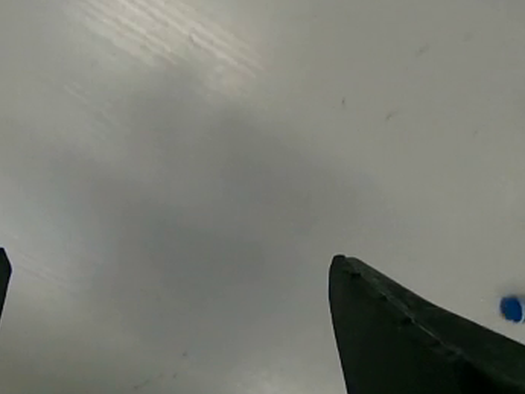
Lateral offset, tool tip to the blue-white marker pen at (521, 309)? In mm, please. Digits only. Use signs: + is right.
198
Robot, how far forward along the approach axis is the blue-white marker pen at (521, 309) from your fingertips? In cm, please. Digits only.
8.7
